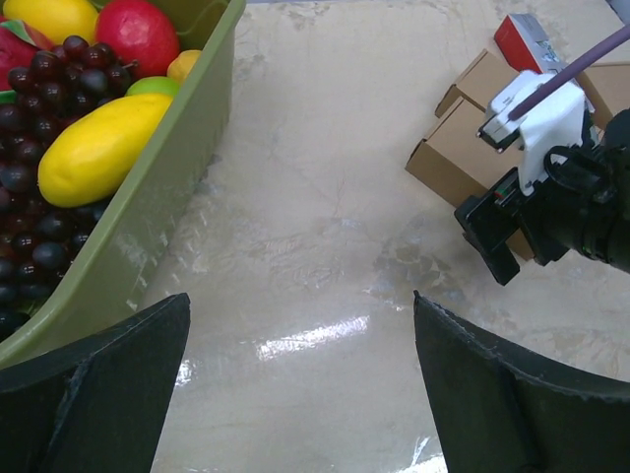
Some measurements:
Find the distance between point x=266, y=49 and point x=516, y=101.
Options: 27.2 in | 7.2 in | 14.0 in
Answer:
14.0 in
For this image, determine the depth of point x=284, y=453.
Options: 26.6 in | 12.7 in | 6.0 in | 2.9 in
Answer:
12.7 in
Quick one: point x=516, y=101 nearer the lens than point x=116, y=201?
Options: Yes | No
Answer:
No
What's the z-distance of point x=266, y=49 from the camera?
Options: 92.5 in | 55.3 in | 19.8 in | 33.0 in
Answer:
19.8 in
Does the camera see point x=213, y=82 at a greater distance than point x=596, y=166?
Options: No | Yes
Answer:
Yes
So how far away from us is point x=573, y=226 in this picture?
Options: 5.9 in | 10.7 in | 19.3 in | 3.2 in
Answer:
10.7 in
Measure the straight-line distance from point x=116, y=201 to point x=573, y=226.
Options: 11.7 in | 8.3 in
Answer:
11.7 in
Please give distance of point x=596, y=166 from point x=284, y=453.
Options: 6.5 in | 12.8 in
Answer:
12.8 in
